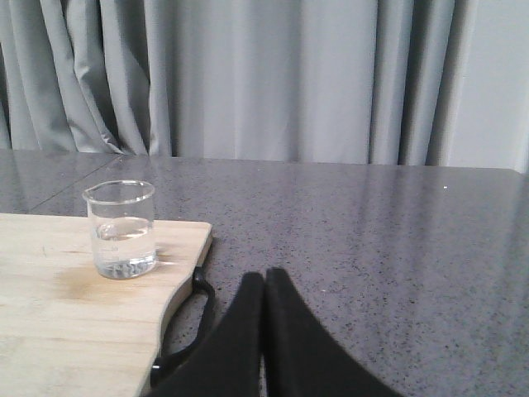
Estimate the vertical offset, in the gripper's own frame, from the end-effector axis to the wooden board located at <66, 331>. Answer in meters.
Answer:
Down: 0.090 meters
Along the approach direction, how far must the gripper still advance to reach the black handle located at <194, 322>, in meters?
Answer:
0.130 meters
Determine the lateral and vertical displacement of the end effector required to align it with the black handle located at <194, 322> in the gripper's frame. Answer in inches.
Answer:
Left: 1.9 inches / down: 4.4 inches
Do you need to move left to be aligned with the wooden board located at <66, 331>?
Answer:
Yes
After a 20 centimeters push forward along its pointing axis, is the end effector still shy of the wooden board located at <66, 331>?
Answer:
No
